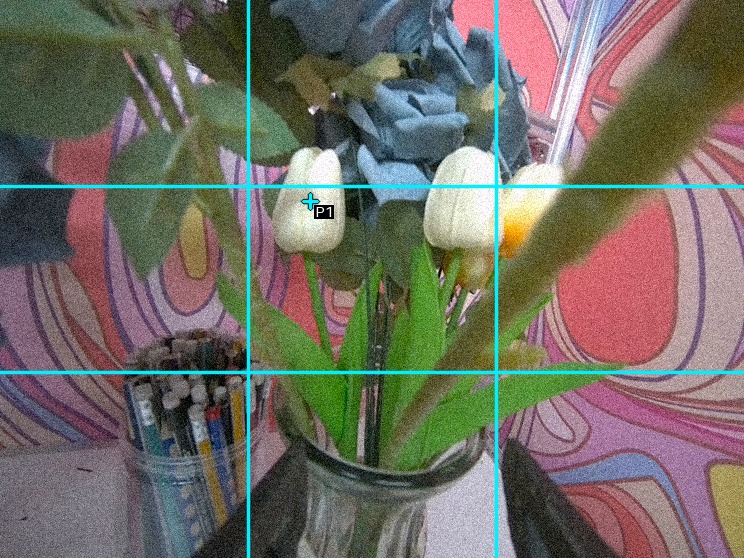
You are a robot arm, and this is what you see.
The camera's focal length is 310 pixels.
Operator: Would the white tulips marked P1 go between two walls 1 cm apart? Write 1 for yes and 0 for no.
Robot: 0
